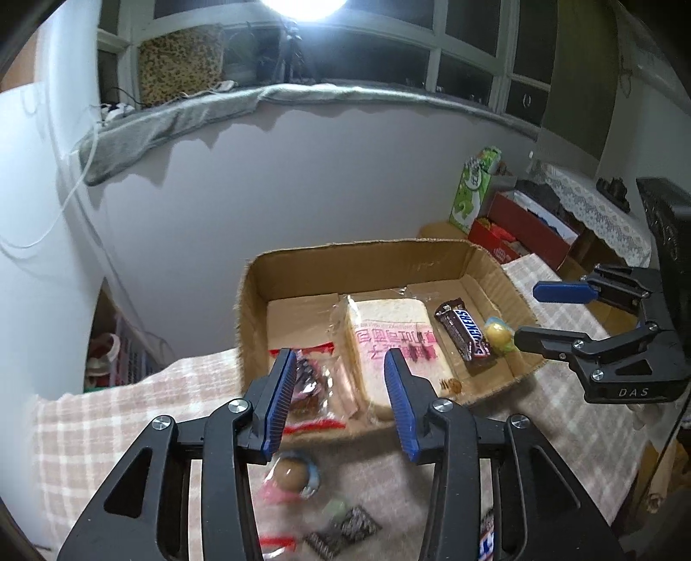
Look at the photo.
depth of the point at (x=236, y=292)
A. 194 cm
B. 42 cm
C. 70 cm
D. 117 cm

C

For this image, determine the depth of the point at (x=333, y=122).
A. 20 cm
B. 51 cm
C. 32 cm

B

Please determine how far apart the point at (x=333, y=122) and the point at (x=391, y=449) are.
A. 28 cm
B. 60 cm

B

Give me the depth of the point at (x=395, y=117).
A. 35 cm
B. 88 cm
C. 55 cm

C

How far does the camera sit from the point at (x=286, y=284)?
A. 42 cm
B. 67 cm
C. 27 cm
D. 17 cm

C

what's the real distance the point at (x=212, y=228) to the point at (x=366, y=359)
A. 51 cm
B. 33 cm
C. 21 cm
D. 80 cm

A

